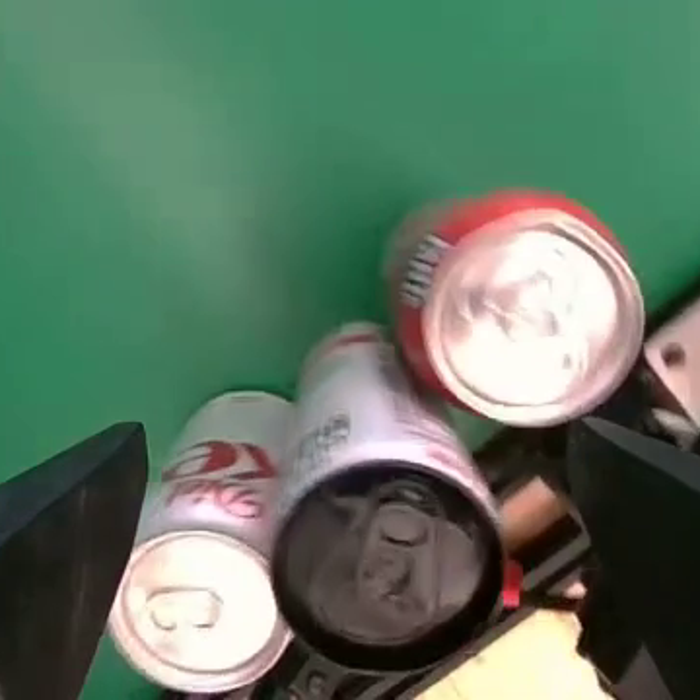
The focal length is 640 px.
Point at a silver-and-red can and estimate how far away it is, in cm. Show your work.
Pixel: (518, 304)
Edges: (397, 334), (639, 285)
Span in the image = sqrt((639 - 397)^2 + (334 - 285)^2) = 247 px
Physical span: about 6.5 cm
Distance = focal length * physical span / span in the image = 640 * 6.5 / 247 = 16.8 cm
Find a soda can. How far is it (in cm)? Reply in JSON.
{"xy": [197, 629], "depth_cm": 19.4}
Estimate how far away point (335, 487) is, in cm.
15.1
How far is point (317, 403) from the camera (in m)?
0.197
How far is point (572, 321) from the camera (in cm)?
16.8
